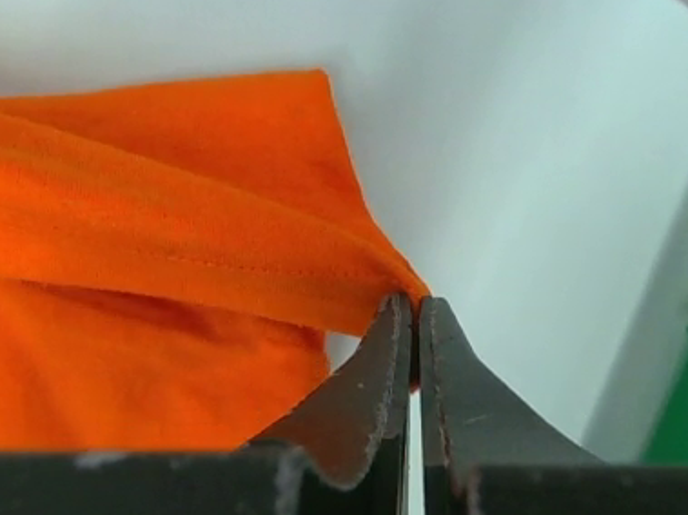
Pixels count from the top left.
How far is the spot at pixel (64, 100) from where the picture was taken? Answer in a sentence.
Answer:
It's 182 mm away.
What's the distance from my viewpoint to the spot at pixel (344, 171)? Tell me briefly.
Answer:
216 mm or so.
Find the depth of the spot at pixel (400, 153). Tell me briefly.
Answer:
203 mm, roughly.
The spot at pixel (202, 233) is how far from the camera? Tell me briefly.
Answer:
Roughly 198 mm.
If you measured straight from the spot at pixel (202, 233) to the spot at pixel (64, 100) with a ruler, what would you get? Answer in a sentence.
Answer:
It's about 47 mm.
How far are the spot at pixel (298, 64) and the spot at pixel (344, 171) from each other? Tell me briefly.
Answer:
Roughly 34 mm in a straight line.
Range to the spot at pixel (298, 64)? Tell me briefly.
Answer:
199 mm, roughly.
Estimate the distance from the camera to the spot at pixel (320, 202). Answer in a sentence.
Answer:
It's roughly 212 mm from the lens.
